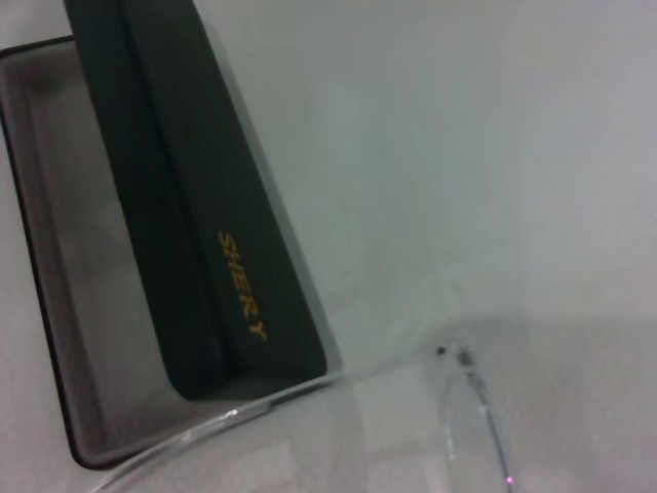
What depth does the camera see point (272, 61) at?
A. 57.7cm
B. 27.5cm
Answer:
B.
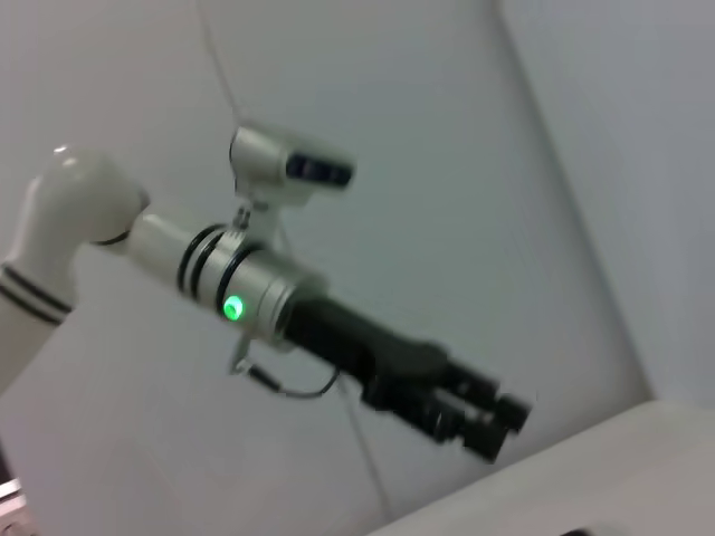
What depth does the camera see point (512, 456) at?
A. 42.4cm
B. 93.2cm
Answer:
B.
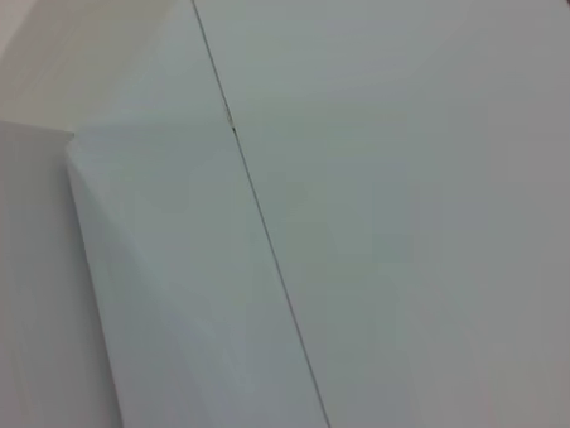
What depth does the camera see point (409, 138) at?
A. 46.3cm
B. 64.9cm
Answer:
B.
